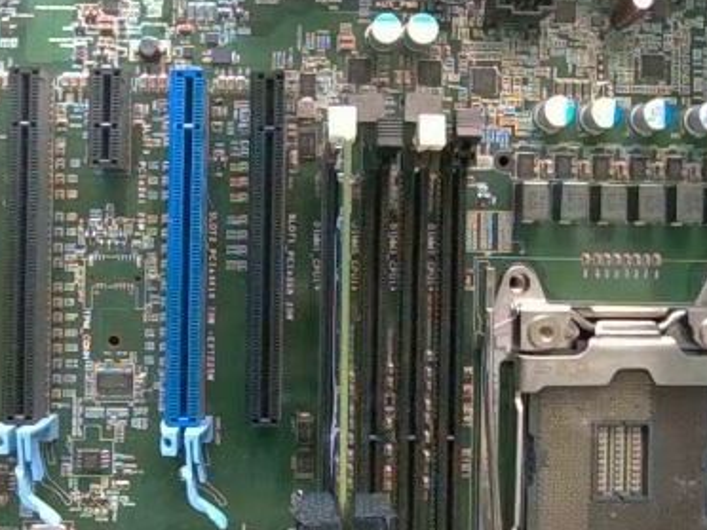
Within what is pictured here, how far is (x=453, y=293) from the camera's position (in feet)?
0.664

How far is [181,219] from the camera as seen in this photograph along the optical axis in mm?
190

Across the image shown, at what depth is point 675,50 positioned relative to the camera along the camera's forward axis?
0.209 m

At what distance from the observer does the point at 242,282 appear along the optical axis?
7.85 inches

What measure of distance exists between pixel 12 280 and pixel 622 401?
16.6cm

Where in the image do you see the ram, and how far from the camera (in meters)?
[346, 325], 0.195 meters

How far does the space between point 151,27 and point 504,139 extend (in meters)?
0.100

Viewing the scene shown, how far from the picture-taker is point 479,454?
0.205m

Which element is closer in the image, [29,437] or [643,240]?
[29,437]

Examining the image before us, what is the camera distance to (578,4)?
0.676ft

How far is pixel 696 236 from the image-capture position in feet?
0.693

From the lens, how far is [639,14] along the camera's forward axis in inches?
7.82

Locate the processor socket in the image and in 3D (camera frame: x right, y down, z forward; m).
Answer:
[630, 439], at (0.074, 0.047, 0.208)

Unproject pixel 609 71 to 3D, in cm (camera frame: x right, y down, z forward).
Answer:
(7.0, -5.3, 20.7)

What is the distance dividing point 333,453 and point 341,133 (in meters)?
0.083

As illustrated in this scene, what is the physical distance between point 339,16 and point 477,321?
9.1 cm

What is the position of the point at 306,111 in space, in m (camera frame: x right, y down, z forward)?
(-0.013, -0.041, 0.199)
